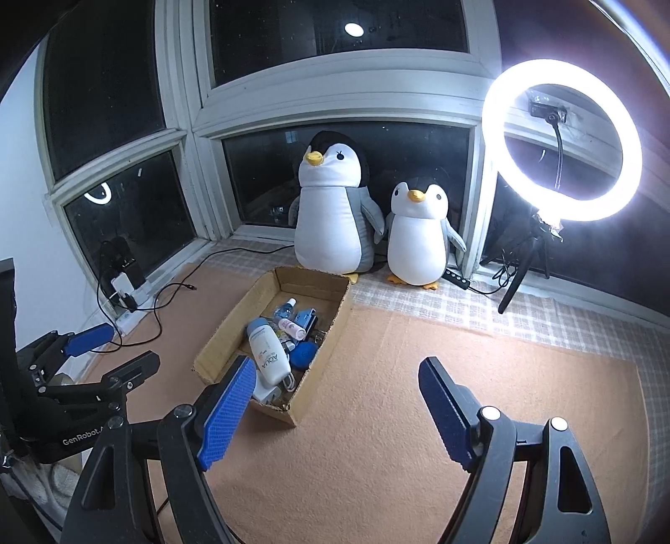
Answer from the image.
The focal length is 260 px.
How far is the surface at <445, 309> from the surface at <390, 132>? Answer: 373 millimetres.
For the log: distance between the surface at <424, 85> and the cardboard box at <218, 356>? Answer: 569 millimetres.
is the surface at <390, 132> behind the cardboard box at <218, 356> depth-wise
Write 1 for yes and 0 for no. Answer: 1
What is the distance between the camera and the surface at <424, 85>? Answer: 313 millimetres.
